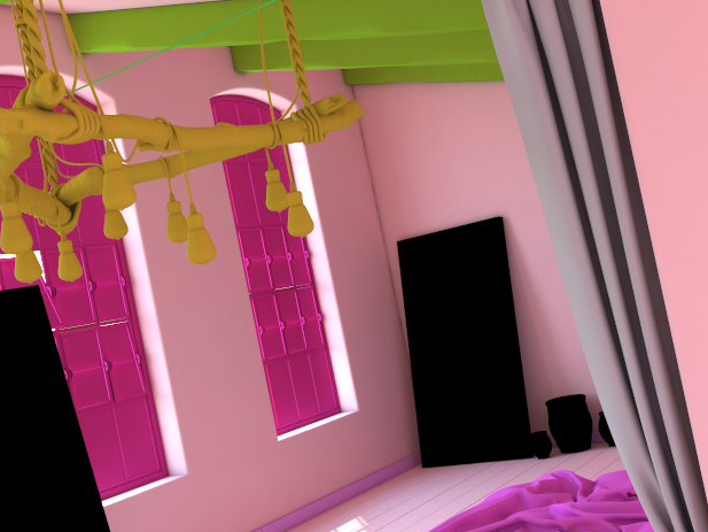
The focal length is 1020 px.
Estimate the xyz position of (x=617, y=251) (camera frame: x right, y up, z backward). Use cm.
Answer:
(79, 4, -306)

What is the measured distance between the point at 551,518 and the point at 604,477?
0.78m

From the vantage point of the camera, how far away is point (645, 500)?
2966mm

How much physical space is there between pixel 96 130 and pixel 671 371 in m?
1.86

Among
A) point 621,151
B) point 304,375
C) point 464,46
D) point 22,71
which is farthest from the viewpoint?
point 304,375

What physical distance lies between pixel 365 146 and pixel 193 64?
8.14 ft

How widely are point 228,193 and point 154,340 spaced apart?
1765 mm

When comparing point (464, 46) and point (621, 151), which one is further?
point (464, 46)

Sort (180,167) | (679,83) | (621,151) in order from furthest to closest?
(180,167) > (621,151) > (679,83)

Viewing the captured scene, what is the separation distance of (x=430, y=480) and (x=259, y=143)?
583 cm

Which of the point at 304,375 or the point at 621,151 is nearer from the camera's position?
the point at 621,151

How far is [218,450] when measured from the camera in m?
7.74

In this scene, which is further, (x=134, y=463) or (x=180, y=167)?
(x=134, y=463)

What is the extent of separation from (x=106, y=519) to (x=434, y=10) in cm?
357

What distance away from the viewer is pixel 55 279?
703 cm

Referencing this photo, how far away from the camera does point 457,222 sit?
983cm

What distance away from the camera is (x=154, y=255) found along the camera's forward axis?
7.56 meters

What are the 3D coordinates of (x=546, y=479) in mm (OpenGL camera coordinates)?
(1111, -1231, -5880)

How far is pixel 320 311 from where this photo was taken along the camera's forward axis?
951 centimetres

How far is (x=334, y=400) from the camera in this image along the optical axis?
31.0 feet

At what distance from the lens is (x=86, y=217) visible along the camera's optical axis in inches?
290

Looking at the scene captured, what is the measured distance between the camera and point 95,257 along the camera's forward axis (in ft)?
24.2

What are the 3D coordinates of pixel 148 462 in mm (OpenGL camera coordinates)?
(-1504, -1436, -7429)
